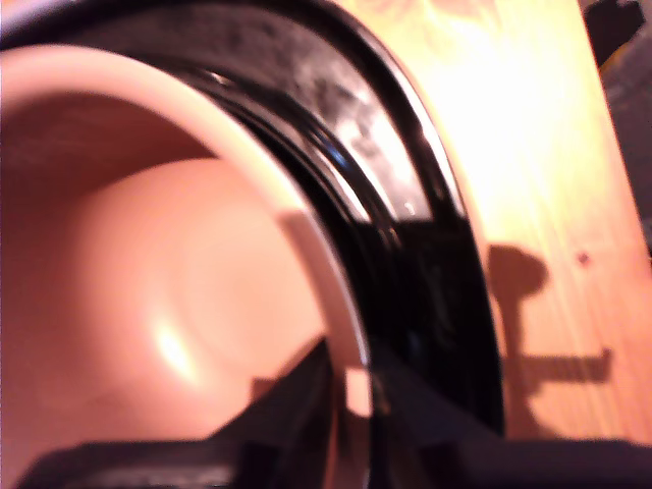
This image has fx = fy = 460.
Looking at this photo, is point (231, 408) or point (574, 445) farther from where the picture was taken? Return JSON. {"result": "point (231, 408)"}
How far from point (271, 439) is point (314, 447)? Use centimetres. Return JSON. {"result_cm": 2.3}
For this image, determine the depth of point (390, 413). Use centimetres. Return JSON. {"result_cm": 9.4}
